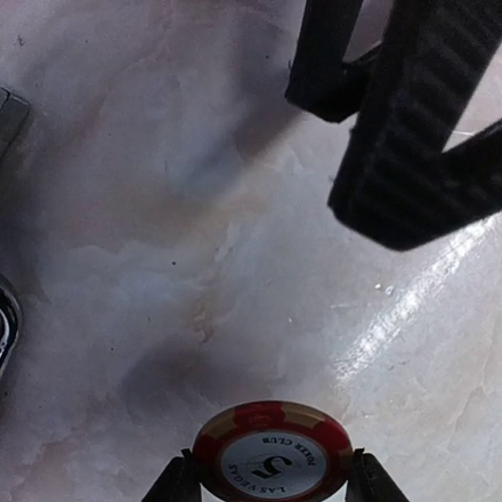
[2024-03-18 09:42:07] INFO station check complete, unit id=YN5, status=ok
From the wrist camera view, how far is the red-and-white poker chip seen at (x=272, y=456) from the fingertips? Tell me briefly. Answer: 0.010 m from the fingertips.
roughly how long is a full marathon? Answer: a full marathon is about 42.2 kilometres, or 26.2 miles.
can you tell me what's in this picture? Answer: a gripper holds a red, white and tan poker chip over a pale marbled surface, with a black angular object at the upper right and parts of other objects at the left edge.
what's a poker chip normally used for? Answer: it's used in place of money for placing bets in games like poker.
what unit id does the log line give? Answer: the unit id in the log line is YN5.
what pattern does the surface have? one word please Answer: marbled
